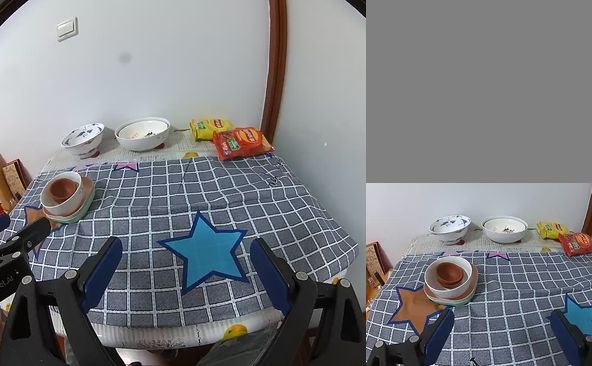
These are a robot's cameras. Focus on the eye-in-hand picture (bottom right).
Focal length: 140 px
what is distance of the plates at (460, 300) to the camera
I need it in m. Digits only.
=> 0.319
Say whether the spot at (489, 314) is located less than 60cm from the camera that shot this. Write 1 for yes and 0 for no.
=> 1
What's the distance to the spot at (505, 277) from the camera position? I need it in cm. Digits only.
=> 40.7
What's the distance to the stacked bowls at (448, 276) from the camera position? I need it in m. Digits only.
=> 0.364
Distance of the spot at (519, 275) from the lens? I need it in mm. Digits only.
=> 409
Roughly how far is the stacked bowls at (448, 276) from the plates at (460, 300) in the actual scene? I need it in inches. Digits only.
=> 3.2
